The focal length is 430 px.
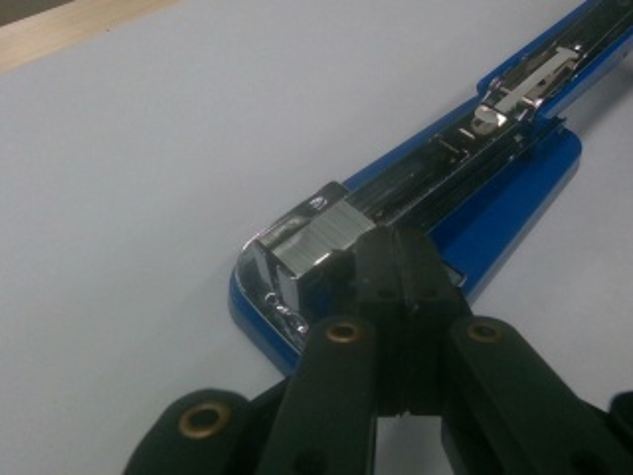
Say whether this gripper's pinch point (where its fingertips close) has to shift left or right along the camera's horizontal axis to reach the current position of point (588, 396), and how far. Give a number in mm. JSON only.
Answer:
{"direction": "right", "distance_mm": 54}

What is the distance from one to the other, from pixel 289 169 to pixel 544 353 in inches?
4.26

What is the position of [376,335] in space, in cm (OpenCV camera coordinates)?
(1.0, 1.6, 6.8)

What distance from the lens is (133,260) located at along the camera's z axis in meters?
0.147

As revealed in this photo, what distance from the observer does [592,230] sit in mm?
140

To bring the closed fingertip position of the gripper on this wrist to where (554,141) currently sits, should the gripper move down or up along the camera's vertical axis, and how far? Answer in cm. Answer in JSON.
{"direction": "up", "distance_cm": 4.3}

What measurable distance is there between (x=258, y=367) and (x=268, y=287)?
2.4 cm

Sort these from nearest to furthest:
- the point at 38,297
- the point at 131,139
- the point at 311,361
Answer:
1. the point at 311,361
2. the point at 38,297
3. the point at 131,139

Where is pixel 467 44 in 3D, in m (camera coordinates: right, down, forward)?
(0.077, -0.098, 0.213)

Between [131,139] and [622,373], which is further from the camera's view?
[131,139]

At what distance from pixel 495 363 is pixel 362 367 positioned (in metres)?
0.020

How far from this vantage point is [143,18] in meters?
0.244

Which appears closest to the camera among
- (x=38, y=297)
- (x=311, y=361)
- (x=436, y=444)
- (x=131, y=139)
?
(x=311, y=361)

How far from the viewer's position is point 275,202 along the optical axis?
15.8 cm

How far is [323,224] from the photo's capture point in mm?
91

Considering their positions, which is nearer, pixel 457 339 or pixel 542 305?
pixel 457 339

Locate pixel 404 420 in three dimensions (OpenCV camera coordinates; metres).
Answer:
(0.023, 0.048, 0.110)

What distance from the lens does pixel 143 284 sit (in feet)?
0.463

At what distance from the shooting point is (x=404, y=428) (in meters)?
0.109

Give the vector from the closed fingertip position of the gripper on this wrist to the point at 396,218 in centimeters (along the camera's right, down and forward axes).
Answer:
(0.0, -1.2, -1.5)

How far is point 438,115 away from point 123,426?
0.159m

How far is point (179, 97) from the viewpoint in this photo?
0.199 meters

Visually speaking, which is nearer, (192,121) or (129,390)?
(129,390)

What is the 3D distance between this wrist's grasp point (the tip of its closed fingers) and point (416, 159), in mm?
34

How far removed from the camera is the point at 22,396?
122 mm

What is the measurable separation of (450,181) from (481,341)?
6.5 cm

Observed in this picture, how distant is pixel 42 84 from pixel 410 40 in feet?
0.590
